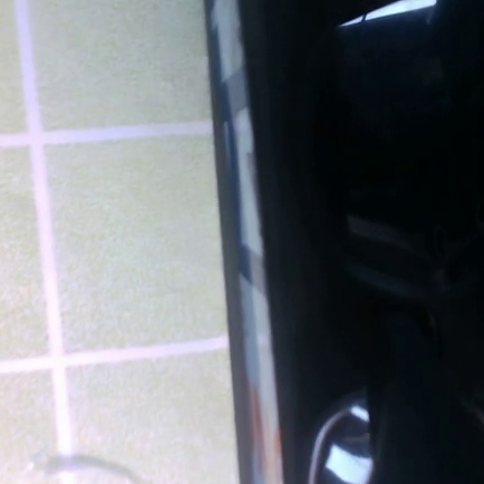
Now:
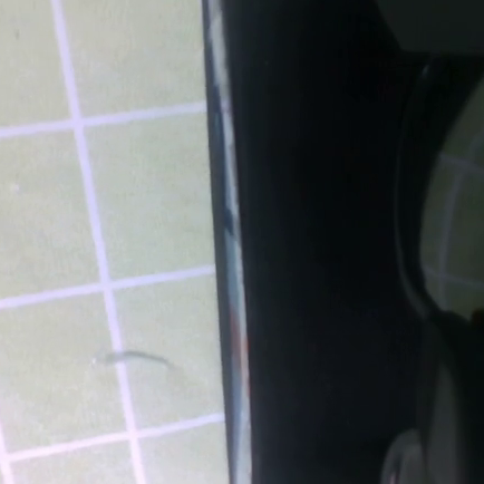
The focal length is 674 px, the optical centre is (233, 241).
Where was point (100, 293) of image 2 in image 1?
[48, 372]
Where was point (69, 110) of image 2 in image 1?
[26, 122]
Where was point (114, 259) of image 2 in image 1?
[71, 325]
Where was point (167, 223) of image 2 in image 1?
[147, 280]
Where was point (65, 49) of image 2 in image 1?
[27, 41]
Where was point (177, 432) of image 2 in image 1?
out of view
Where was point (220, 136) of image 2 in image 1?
[225, 168]
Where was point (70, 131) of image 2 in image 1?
[25, 148]
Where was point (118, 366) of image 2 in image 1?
[64, 476]
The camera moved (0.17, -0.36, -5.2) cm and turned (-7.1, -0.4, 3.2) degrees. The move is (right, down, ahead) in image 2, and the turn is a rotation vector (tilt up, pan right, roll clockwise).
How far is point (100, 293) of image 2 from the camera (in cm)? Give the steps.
Same point in image 1: (48, 372)
Lens distortion: small
Without the rotation = (48, 372) rotated by (7.1, 0.4, -3.2) degrees = (61, 297)
Disparity in x = 61 − 100 = -39 px
Pixels from centre = 61 − 233 = -172 px
Depth = (focal length × move right − pixels from centre × move ahead) ÷ disparity = (674 × 0.17 − (-172) × (-5.2)) ÷ (-39) = (114.58 − 894.4) ÷ (-39) = -779.82 ÷ (-39) = 20.0 cm
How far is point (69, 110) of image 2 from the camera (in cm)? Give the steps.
Same point in image 1: (26, 122)
Lens distortion: small
Without the rotation = (26, 122) rotated by (7.1, 0.4, -3.2) degrees = (16, 46)
Disparity in y = 46 − 110 = -64 px
Pixels from centre = 46 − 241 = -195 px
Depth = (focal length × move down − pixels from centre × move ahead) ÷ disparity = (674 × (-0.36) − (-195) × (-5.2)) ÷ (-64) = (-242.64 − 1014) ÷ (-64) = -1256.64 ÷ (-64) = 19.6 cm
